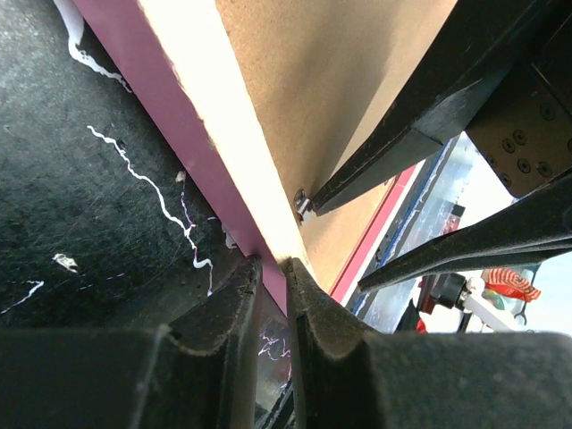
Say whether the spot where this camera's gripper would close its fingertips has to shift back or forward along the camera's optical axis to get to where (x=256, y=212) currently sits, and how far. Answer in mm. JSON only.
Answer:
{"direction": "back", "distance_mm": 36}

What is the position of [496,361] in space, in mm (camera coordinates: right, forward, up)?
(18, 32, -12)

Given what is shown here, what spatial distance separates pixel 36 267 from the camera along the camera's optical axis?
81 mm

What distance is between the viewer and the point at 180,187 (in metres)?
0.111

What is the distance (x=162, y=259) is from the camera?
11.5cm

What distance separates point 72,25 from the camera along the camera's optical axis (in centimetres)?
7.0

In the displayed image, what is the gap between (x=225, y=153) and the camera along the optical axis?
9.2 cm

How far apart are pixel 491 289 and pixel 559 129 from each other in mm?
2668

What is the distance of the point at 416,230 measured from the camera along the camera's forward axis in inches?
21.35

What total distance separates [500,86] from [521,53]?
3.2cm

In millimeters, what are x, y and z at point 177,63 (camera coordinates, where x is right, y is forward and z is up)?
(-20, 71, 28)

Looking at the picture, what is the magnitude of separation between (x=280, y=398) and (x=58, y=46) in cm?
27.1

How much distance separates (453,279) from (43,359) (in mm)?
1234

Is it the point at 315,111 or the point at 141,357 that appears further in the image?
the point at 315,111

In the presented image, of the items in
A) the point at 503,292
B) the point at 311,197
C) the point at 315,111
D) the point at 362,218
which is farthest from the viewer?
the point at 503,292

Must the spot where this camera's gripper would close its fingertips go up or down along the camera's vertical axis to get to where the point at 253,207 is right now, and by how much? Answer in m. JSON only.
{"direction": "up", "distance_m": 0.021}

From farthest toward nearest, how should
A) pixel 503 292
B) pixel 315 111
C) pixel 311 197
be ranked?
pixel 503 292, pixel 311 197, pixel 315 111

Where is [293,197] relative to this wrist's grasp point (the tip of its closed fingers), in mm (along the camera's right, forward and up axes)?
(9, 9, 26)

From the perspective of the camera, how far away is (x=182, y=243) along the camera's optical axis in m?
0.121

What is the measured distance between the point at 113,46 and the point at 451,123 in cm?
11.6

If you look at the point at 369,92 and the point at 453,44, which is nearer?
the point at 453,44

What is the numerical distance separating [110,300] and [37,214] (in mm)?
35

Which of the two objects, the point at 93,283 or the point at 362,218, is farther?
the point at 362,218

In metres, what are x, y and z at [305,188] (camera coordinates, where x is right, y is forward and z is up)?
(0.008, 0.164, 0.011)

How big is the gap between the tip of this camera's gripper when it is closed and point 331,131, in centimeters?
6.3

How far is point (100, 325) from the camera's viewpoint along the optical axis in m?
0.103

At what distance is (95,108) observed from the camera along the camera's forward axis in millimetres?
80
